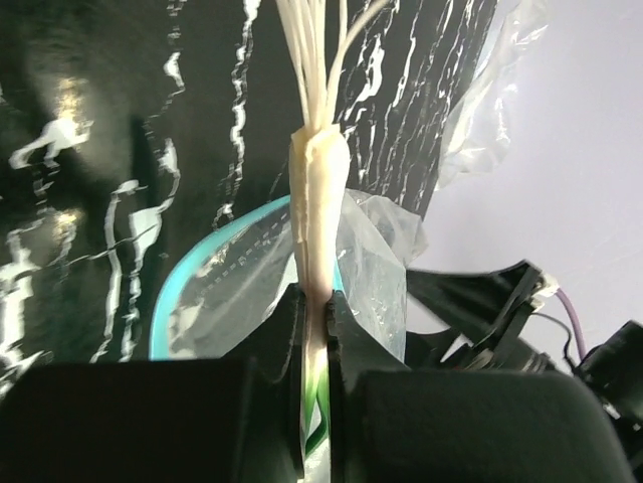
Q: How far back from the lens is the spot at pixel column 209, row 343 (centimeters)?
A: 22.3 centimeters
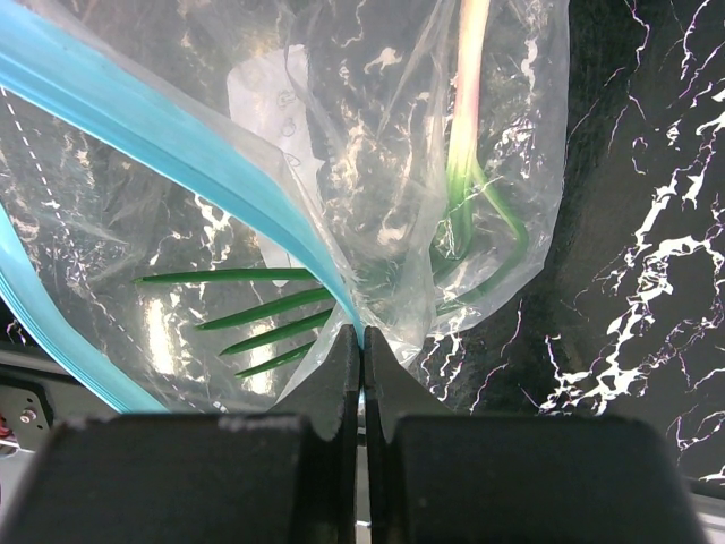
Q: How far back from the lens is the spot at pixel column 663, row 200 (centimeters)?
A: 26.8 centimeters
